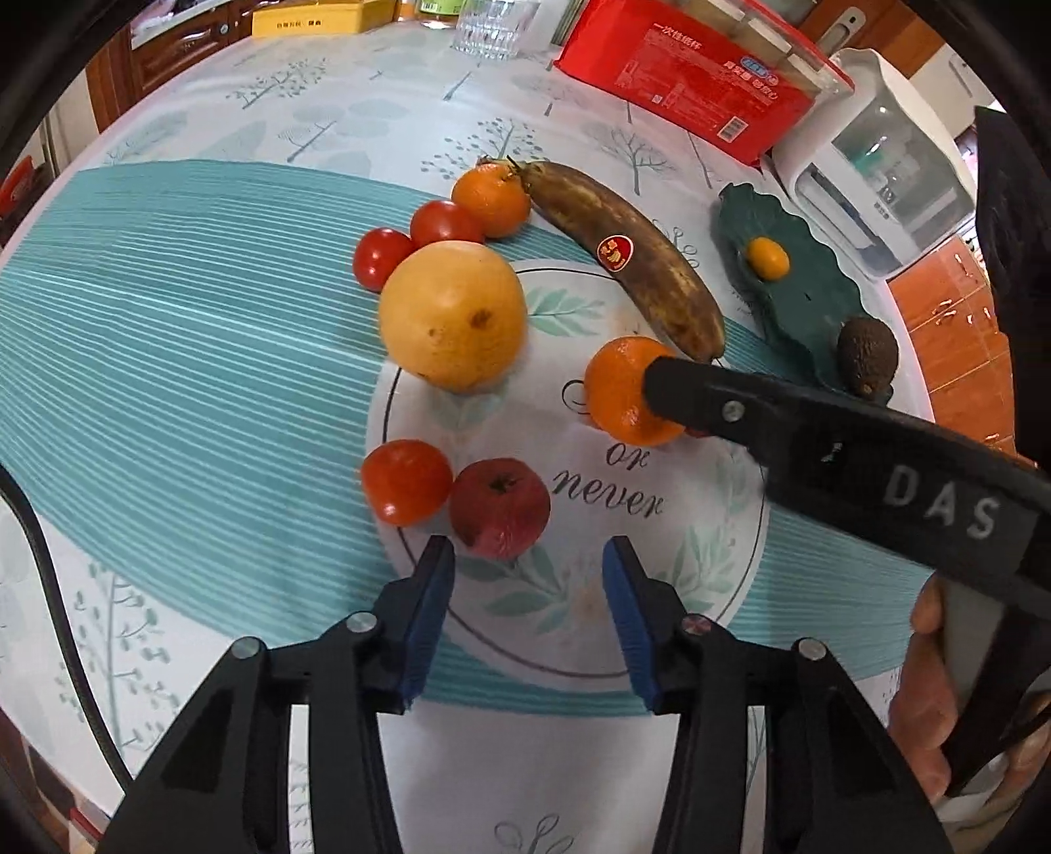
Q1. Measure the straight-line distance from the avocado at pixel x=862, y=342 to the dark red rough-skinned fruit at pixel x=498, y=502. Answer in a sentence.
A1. The dark red rough-skinned fruit at pixel x=498, y=502 lies at a distance from the avocado at pixel x=862, y=342 of about 31.2 cm.

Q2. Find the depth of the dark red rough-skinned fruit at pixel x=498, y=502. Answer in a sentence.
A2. From the lens, the dark red rough-skinned fruit at pixel x=498, y=502 is about 12.1 cm away.

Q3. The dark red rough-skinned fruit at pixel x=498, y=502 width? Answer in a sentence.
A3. The real width of the dark red rough-skinned fruit at pixel x=498, y=502 is roughly 3.2 cm.

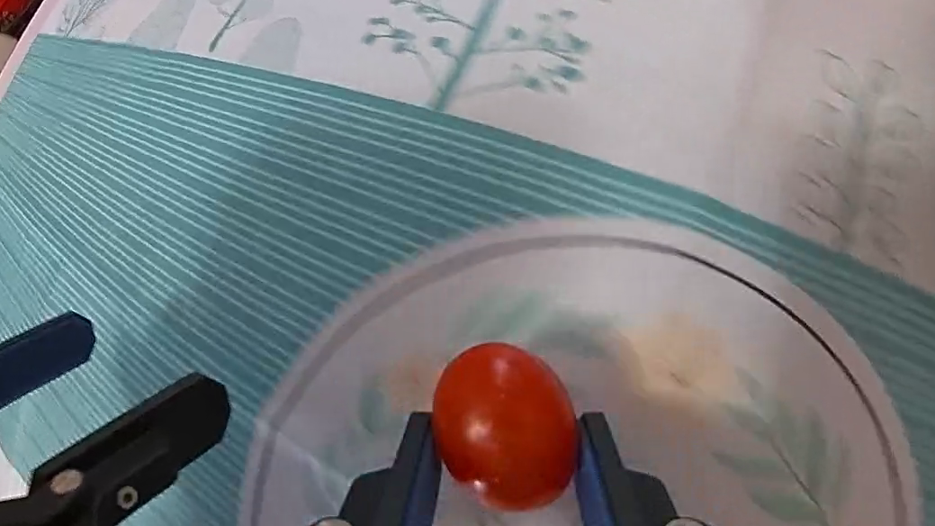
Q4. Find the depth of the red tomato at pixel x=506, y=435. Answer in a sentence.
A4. From the lens, the red tomato at pixel x=506, y=435 is about 10.2 cm away.

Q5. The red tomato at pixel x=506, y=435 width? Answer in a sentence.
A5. The real width of the red tomato at pixel x=506, y=435 is roughly 2.9 cm.

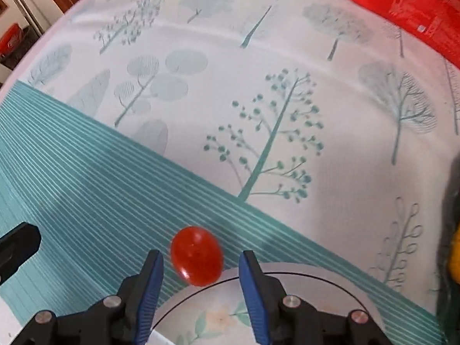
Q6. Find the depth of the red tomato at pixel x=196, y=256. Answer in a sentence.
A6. From the lens, the red tomato at pixel x=196, y=256 is about 13.1 cm away.

